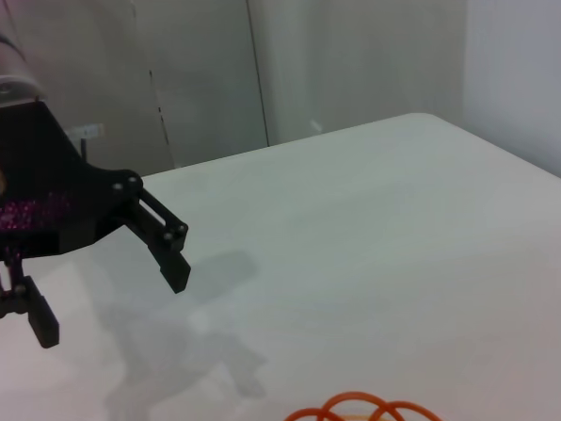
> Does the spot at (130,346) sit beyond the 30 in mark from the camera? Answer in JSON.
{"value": false}
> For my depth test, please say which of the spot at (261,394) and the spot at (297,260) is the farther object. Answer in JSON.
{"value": "spot at (297,260)"}
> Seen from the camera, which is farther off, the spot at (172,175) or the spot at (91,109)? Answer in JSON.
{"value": "spot at (91,109)"}
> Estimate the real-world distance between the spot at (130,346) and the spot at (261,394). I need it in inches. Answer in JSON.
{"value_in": 4.5}
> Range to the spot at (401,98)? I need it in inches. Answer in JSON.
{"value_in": 36.9}
